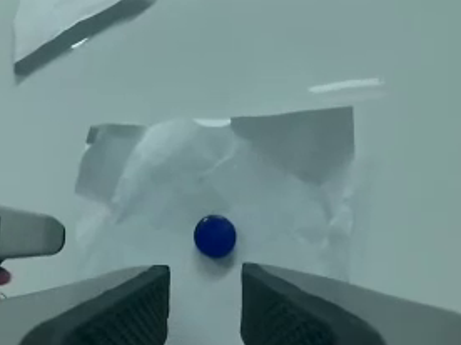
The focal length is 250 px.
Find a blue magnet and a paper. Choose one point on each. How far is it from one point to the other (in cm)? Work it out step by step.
Blue magnet: pixel (216, 235), depth ≈ 16.8 cm
Paper: pixel (276, 175), depth ≈ 17.3 cm
Gap in the image plane ≈ 5.9 cm
Depth gap = 17.3 - 16.8 = 0.5 cm
Straight-line distance = √(gap in the image plane² + depth gap²) = √(5.9² + 0.5²) = 5.9 cm
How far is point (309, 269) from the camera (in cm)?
15.4
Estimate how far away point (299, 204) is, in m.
0.165
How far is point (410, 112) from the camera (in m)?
0.160
